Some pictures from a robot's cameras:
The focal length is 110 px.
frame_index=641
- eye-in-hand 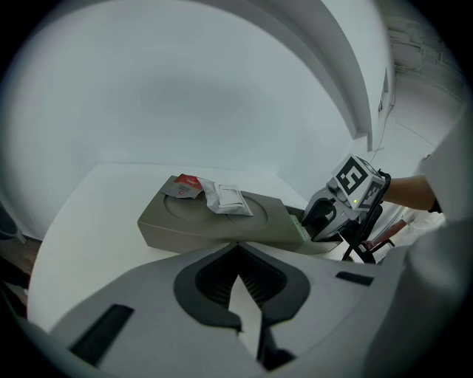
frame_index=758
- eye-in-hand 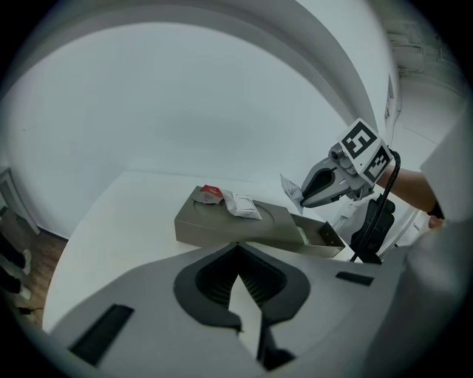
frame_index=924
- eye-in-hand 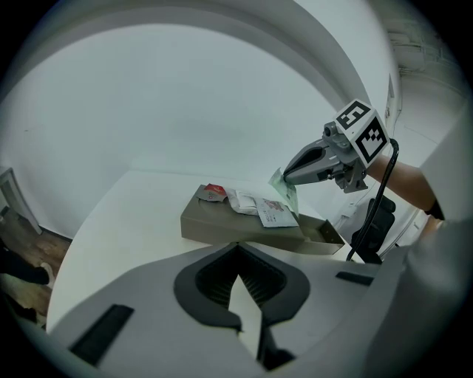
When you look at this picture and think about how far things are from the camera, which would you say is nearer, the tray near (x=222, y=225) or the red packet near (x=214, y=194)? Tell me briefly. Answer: That would be the tray.
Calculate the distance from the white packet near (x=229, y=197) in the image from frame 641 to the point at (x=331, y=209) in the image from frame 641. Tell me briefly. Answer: approx 0.245 m
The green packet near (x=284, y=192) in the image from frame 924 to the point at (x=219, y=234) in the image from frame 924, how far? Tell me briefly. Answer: Close to 0.142 m.
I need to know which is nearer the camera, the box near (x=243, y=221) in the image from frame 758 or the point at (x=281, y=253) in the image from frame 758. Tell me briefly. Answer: The point at (x=281, y=253) in the image from frame 758.
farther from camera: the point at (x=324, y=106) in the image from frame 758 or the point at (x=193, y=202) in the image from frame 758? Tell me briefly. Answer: The point at (x=324, y=106) in the image from frame 758, I'd say.
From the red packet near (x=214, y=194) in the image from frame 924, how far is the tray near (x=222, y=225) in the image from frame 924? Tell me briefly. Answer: Estimated: 0.087 m.
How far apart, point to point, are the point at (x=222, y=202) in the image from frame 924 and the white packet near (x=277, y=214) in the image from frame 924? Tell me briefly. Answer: I get 0.124 m.
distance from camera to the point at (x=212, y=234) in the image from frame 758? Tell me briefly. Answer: Around 0.179 m.
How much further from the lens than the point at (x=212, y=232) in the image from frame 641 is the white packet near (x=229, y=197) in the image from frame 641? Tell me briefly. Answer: 0.040 m, approximately.
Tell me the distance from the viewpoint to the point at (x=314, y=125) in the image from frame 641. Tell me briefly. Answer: Approximately 0.511 m.
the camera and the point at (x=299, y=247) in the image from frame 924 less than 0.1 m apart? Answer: No.
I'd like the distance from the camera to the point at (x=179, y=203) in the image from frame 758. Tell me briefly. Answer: 0.289 m, roughly.
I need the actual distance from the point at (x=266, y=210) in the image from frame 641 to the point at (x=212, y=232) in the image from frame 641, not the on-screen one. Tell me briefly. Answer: approx 0.111 m
